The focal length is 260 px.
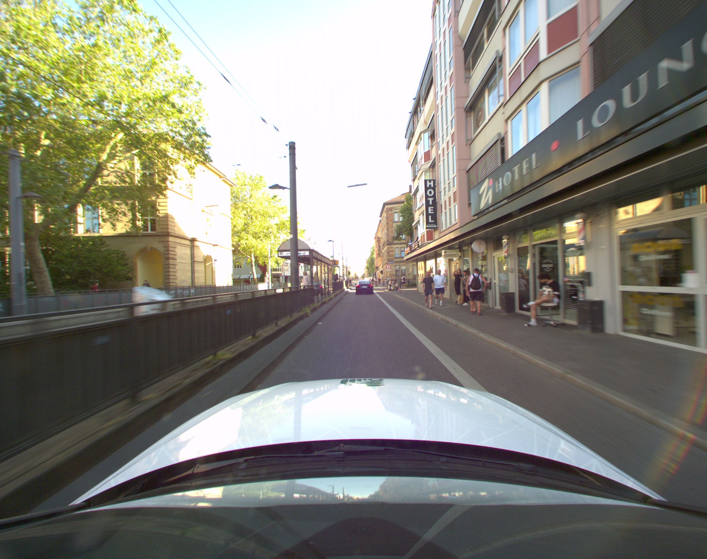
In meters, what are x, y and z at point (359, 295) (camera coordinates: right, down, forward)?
(0.11, 1.71, 25.73)

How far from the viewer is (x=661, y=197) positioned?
191 inches

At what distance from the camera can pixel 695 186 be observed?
205 inches

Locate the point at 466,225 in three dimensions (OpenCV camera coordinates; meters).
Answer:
(4.44, -2.13, 10.88)

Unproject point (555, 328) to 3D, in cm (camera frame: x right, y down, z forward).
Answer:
(506, 129, 680)

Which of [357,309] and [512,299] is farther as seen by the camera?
[357,309]

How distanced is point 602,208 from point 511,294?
4115 millimetres

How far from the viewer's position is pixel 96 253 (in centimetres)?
2384

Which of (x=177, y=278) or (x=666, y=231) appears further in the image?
(x=177, y=278)

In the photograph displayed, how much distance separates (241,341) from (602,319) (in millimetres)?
7834

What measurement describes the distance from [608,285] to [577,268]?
39.6 inches

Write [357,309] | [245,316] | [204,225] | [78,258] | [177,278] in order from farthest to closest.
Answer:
[204,225]
[177,278]
[78,258]
[357,309]
[245,316]

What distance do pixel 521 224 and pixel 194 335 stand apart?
9.49m

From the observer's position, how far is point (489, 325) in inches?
309

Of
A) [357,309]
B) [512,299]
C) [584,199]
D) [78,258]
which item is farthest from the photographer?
[78,258]

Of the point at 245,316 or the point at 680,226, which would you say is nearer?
the point at 245,316

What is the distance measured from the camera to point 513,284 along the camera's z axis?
31.5 ft

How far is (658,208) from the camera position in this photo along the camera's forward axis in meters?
5.84

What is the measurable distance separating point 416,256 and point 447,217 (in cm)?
745

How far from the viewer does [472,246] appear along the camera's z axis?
11323 millimetres

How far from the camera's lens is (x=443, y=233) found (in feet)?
50.7

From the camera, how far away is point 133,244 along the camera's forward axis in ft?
84.5

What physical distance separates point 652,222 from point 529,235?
11.9 ft
